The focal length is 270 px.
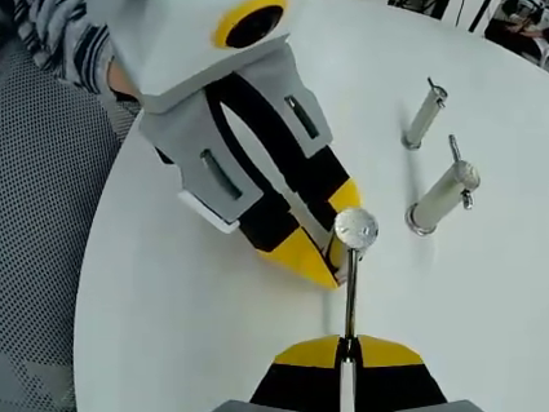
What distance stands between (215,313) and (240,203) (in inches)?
3.04

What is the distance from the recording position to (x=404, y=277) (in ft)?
0.529

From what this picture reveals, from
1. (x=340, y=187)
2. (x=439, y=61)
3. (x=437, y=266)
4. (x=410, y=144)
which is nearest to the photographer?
(x=340, y=187)

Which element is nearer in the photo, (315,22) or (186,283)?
(186,283)

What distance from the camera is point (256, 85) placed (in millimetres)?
125

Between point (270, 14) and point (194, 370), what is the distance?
178 millimetres

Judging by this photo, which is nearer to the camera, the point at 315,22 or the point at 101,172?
the point at 101,172

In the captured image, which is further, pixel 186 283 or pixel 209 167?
pixel 186 283

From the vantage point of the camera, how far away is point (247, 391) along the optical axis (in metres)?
0.133

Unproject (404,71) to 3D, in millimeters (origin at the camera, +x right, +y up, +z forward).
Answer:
(146, 163, 270)

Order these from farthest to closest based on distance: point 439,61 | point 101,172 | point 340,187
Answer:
point 439,61 > point 101,172 > point 340,187

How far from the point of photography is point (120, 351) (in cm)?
14.3

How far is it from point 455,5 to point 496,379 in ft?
7.255

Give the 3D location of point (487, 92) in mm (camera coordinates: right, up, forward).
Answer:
(281, 165, 267)

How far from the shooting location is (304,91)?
0.135 m

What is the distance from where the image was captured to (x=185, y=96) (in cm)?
10.5

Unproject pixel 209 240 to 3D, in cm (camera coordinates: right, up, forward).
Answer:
(-4.3, -2.2, 17.8)

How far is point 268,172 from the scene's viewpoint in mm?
201

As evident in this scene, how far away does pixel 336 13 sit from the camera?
0.344 m

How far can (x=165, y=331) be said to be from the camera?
0.151m

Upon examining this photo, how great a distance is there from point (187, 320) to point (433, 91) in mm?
228

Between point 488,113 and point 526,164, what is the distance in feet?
0.266

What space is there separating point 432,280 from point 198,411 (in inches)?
6.94
